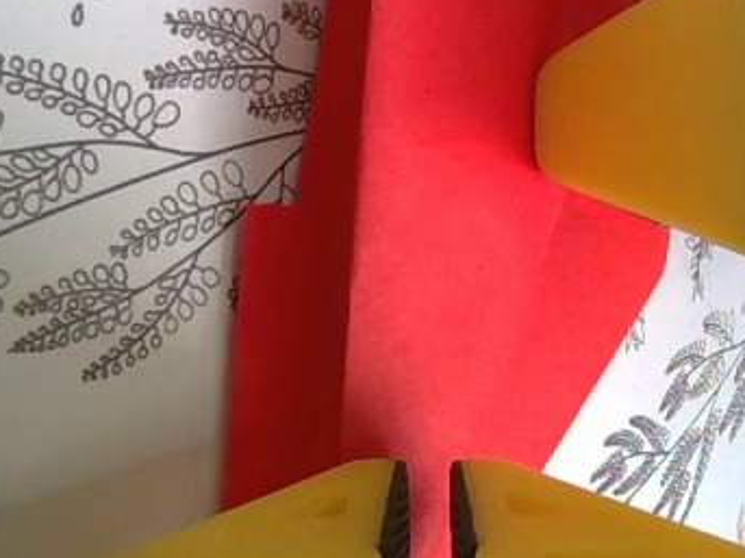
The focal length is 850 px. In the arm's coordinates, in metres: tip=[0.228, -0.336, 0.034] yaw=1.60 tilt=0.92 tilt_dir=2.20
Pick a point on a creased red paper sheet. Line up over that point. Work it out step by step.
Creased red paper sheet: pixel (442, 302)
Going straight down, the gripper lands at: (340, 467)
Offset right in the picture ≈ 0.013 m
Offset up in the picture ≈ 0.020 m
Picture right, in the arm's axes = (cos(yaw), sin(yaw)) = (cos(1.60), sin(1.60)) = (-0.029, 1.000)
Picture up, in the arm's axes = (-sin(yaw), cos(yaw)) = (-1.000, -0.029)
Move = offset right × picture right + offset up × picture up = 0.013 × (-0.029, 1.000) + 0.020 × (-1.000, -0.029) = (-0.020, 0.012) m
New position = tip + move = (0.228, -0.336) + (-0.020, 0.012) = (0.208, -0.324) m
Length of the move = √((-0.020)² + 0.012²) = 0.023 m
Lined up before moving (within 0.02 m)? 0.023 ≥ 0.02, so no
